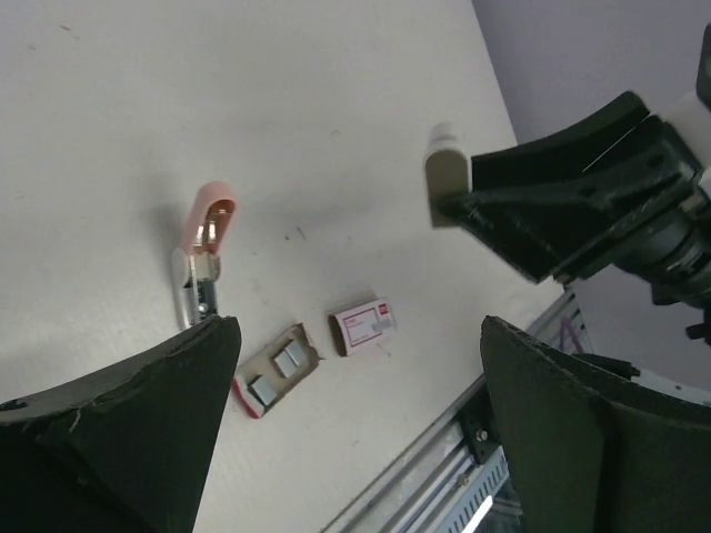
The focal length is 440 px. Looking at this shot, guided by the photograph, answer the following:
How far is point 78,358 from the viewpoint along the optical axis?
0.260m

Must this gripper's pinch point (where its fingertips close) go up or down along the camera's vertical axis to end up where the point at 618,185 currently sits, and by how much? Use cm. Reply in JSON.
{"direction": "up", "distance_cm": 6.1}

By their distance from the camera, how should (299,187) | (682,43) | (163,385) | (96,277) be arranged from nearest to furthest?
1. (163,385)
2. (96,277)
3. (299,187)
4. (682,43)

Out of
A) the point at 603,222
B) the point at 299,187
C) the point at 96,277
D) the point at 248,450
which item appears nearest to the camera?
the point at 603,222

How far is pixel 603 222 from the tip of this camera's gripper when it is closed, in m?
0.167

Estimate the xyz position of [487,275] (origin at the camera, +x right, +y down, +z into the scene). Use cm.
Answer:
(17.5, 0.7, 58.0)

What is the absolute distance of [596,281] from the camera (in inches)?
29.26

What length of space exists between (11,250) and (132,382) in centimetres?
22.4

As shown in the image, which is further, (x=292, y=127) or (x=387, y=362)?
(x=387, y=362)

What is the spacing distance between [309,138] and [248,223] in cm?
11.4

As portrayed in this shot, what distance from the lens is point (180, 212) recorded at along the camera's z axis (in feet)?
1.039

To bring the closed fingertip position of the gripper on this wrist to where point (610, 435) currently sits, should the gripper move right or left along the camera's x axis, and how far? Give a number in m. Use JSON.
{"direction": "right", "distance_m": 0.041}

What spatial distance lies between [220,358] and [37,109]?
0.243m

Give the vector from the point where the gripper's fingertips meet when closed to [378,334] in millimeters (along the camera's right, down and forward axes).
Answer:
(21, 42, 259)

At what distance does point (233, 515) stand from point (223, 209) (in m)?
0.214

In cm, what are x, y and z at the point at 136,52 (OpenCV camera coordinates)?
(-16.0, -15.9, 31.4)

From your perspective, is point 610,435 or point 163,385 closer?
point 610,435

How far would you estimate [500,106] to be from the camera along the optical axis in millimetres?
694

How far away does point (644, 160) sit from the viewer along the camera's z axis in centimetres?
21.9

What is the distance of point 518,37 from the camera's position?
0.691 metres

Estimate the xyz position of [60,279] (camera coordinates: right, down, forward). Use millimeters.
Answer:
(-178, 5, 260)

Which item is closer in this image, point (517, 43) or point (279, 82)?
point (279, 82)

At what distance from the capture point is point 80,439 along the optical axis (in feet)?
0.221

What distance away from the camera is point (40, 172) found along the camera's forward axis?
26.3cm

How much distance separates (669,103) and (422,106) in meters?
0.353

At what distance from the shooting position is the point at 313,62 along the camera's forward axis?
43.4cm

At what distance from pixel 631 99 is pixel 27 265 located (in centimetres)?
36.3
